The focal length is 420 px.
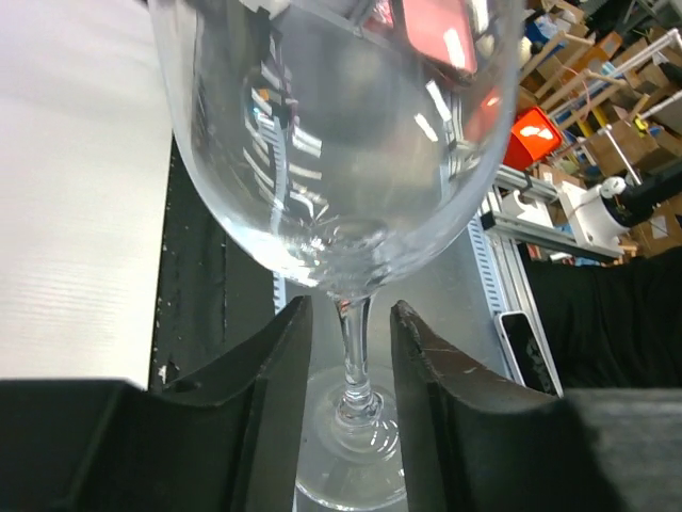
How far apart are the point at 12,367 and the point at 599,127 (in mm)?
3684

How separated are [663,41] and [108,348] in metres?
4.051

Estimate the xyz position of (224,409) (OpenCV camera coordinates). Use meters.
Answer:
(-0.016, 0.019, 0.053)

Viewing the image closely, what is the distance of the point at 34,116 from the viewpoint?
0.392m

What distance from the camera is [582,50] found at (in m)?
2.910

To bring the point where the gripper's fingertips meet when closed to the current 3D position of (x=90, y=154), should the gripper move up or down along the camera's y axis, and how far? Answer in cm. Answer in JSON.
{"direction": "up", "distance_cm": 12.0}

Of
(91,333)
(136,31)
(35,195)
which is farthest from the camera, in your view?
(136,31)

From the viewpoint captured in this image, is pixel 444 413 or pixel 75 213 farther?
pixel 75 213

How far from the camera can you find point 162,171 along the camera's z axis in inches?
17.34

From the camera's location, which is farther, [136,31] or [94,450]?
[136,31]

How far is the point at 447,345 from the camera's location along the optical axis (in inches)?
3.97

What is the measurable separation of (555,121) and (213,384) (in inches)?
141.38

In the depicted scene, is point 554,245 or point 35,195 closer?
point 35,195

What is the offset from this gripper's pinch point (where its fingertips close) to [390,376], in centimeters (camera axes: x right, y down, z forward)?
(5.0, 11.9, 33.3)

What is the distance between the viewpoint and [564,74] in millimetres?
2922

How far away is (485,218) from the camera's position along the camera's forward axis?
0.719m

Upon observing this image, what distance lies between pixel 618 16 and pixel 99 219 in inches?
179.39

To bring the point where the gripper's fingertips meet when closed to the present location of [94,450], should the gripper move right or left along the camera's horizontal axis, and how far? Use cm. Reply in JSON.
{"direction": "left", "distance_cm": 2.1}

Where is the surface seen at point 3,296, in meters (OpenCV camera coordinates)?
(-0.267, 0.031, 0.320)

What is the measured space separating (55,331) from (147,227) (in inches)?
4.82

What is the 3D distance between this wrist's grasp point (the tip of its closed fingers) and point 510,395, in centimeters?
8.6

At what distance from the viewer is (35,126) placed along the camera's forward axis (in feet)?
1.276

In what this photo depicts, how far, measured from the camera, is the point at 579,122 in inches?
123.67

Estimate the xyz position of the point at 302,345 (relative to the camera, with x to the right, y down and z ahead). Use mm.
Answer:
(-13, 26, 124)

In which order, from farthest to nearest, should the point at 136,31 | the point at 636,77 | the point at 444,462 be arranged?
the point at 636,77
the point at 136,31
the point at 444,462

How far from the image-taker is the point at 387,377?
1.569ft

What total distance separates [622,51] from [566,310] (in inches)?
143.50
